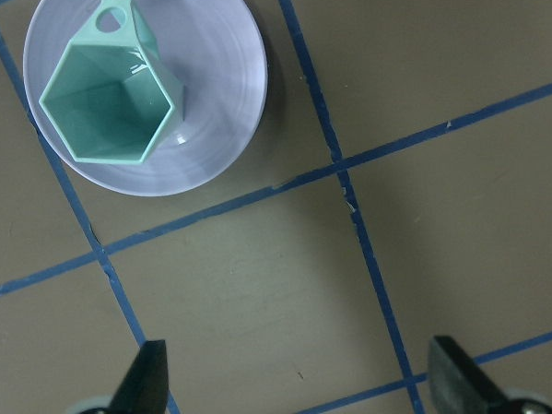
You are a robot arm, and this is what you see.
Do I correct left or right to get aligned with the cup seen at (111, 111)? left
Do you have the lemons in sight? no
